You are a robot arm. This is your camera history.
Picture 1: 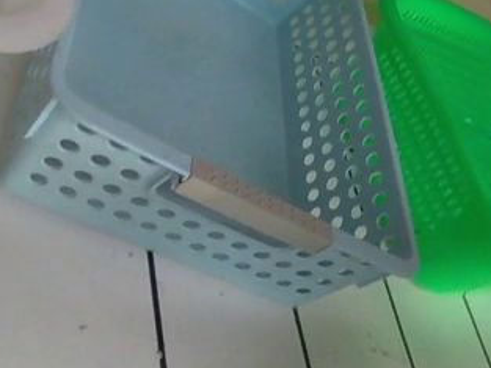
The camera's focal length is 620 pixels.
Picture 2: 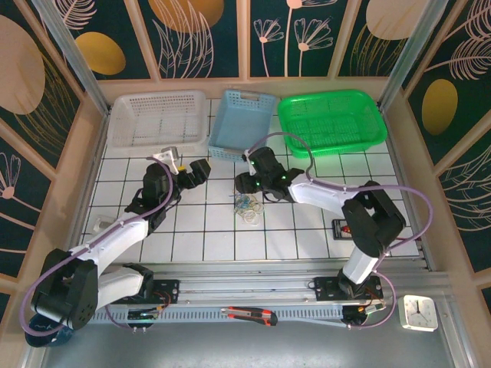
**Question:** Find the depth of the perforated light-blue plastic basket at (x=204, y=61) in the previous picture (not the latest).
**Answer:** roughly 43.3 cm

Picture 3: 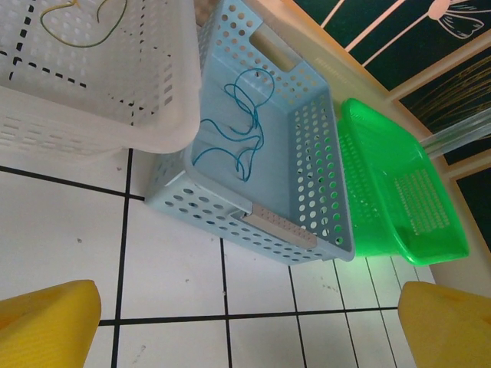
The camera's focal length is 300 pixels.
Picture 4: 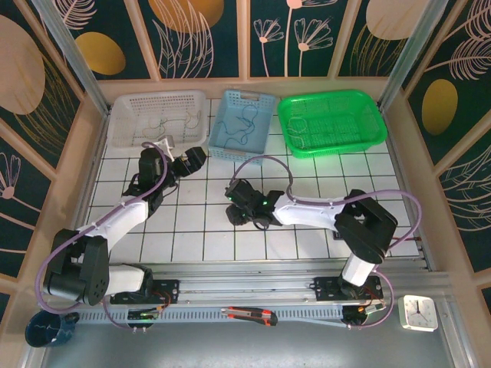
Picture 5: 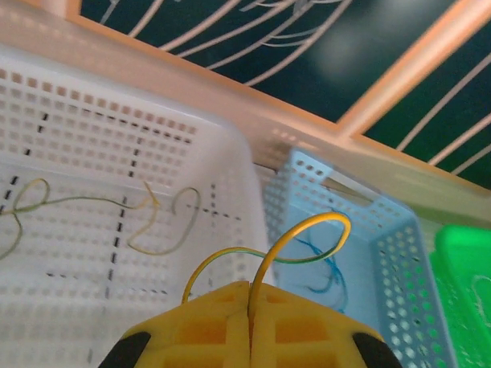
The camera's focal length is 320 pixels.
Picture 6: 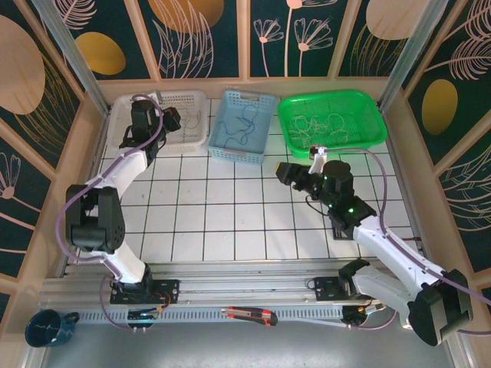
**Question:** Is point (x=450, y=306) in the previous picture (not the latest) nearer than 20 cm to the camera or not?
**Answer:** no

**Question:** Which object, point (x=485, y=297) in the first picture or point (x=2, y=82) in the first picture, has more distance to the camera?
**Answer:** point (x=485, y=297) in the first picture

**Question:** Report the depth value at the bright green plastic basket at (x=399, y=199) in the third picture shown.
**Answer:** roughly 68.6 cm

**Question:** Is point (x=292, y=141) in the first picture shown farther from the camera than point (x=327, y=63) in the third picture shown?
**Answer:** no

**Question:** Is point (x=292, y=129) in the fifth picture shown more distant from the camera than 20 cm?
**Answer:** yes

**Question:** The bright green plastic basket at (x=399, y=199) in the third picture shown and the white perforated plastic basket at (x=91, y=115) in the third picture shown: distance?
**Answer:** roughly 69.1 cm

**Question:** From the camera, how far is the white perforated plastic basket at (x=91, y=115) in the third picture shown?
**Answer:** roughly 14.7 cm

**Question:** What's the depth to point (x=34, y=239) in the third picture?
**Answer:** roughly 20.1 cm

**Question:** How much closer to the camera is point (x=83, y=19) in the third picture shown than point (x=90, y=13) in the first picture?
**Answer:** 8.3 cm

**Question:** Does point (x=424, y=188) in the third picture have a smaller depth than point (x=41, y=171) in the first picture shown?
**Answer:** no

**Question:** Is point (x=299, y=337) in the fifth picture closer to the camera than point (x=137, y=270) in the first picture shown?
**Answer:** yes

